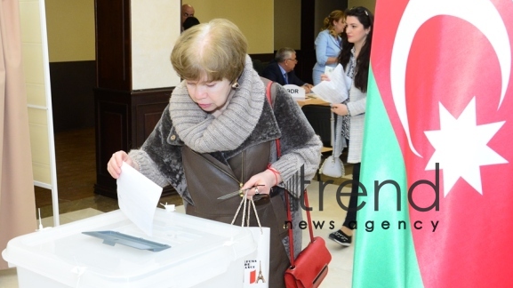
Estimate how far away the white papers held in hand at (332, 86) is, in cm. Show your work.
Endpoints: (315, 95), (343, 69)
True span ≈ 24.2 cm
Span in pixels = √((343 − 315)² + (95 − 69)²) = 38 px
Focal length ≈ 600 px
Distance from the camera = focal length × true span ÷ span in pixels = 600 × 24.2 ÷ 38 = 382.1 cm
